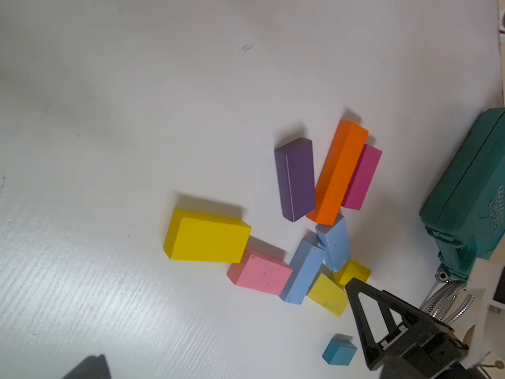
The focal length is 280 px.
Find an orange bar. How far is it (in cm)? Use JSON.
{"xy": [351, 135], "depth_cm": 24.8}
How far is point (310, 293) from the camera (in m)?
0.303
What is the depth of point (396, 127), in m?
0.305
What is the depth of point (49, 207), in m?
0.151
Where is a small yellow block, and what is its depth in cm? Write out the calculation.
Position in the image: (204, 237)
Endpoints: (203, 260), (211, 215)
Size in pixels = sqrt((211 - 203)**2 + (260 - 215)**2) = 46 px
True size ~ 3.2 cm
Depth = focal length * true size / size in pixels = 280 * 3.2 / 46 = 19.5 cm
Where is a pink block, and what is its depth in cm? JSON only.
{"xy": [370, 155], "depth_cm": 27.1}
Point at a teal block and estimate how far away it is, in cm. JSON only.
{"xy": [339, 352], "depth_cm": 38.6}
